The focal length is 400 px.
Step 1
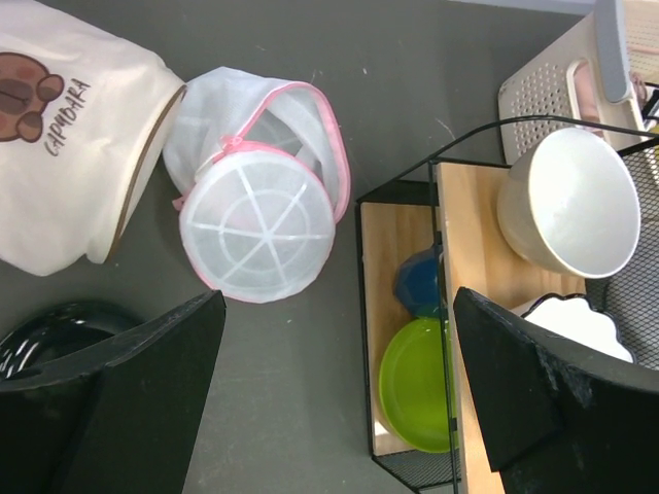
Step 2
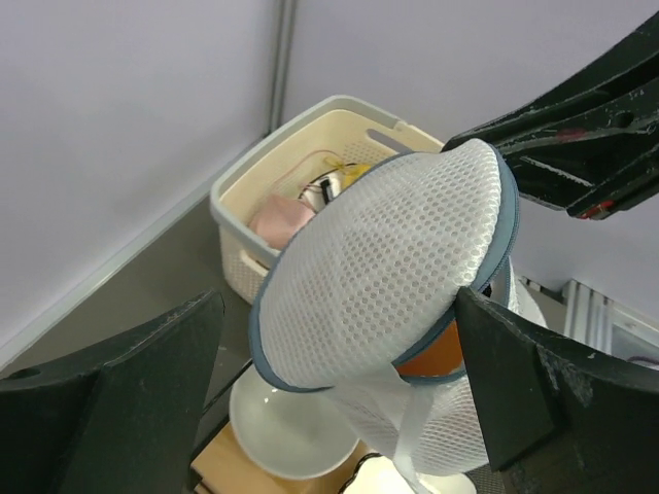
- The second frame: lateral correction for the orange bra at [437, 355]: Right
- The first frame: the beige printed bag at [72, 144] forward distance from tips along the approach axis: 5.4 in
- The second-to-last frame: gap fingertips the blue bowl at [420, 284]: 10.6 in
